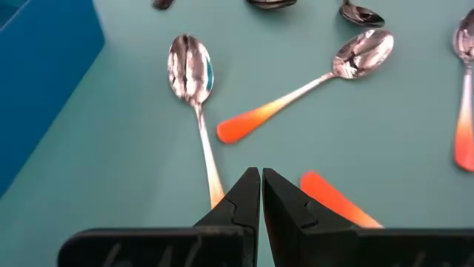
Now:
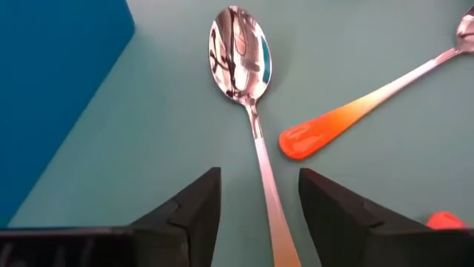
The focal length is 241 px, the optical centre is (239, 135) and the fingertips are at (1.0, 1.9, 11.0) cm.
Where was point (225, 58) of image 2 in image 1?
[180, 73]
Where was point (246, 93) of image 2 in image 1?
[194, 97]
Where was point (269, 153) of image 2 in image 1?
[209, 140]
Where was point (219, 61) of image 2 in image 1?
[176, 76]
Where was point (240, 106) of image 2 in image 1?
[190, 106]
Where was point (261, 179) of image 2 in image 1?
[204, 158]
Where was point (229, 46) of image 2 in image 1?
[183, 64]
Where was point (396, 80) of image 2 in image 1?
[295, 91]
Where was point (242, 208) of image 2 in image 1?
[191, 178]
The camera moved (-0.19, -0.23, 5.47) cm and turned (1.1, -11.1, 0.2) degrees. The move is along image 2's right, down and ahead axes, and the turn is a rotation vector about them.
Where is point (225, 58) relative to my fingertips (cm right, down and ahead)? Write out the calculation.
In image 1: (180, 73)
Lens distortion: small
Without the rotation = (180, 73) rotated by (-1.1, 11.1, -0.2) degrees = (228, 80)
Disparity in y = 80 - 58 = 22 px
Pixels from centre = 80 - 135 = -55 px
Depth = (focal length * move down - pixels from centre * move ahead) / disparity = (241 * (-0.23) - (-55) * 5.47) / 22 = (-55.43 - (-300.85)) / 22 = 245.42 / 22 = 11.2 cm
Right of the camera = (x - centre x) * depth / focal length = (225 - 239) * 11.2 / 241 = -0.7 cm
Down from the camera = (y - centre y) * depth / focal length = (58 - 135) * 11.2 / 241 = -3.6 cm
From the fingertips = (right, down, depth) - fingertips = (-0.7, -3.6, 11.2) - (1.0, 1.9, 11.0) = (-1.7, -5.5, 0.2) cm
Is that point where the fingertips would close? no
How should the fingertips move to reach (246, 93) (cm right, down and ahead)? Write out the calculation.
In image 1: (194, 97)
Lens distortion: small
Without the rotation = (194, 97) rotated by (-1.1, 11.1, -0.2) degrees = (241, 102)
Disparity in y = 102 - 93 = 9 px, too small to triangulate
Estimated depth: about 12.2 cm
Right of the camera = (x - centre x) * depth / focal length = (246 - 239) * 12.2 / 241 = 0.4 cm
Down from the camera = (y - centre y) * depth / focal length = (93 - 135) * 12.2 / 241 = -2.1 cm
From the fingertips = (right, down, depth) - fingertips = (0.4, -2.1, 12.2) - (1.0, 1.9, 11.0) = (-0.6, -4.0, 1.2) cm
Is that point where the fingertips would close? no
